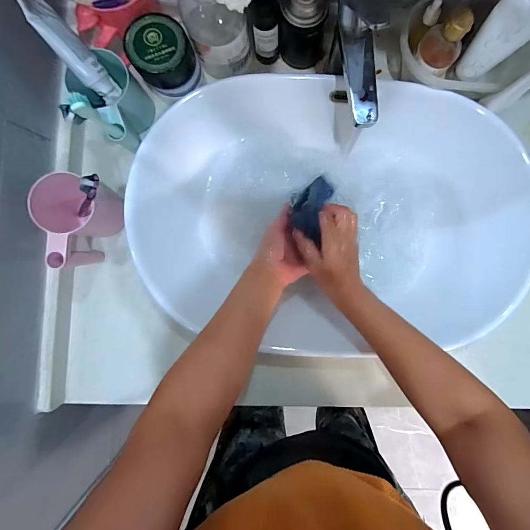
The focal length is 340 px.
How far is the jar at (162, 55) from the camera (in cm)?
44.5
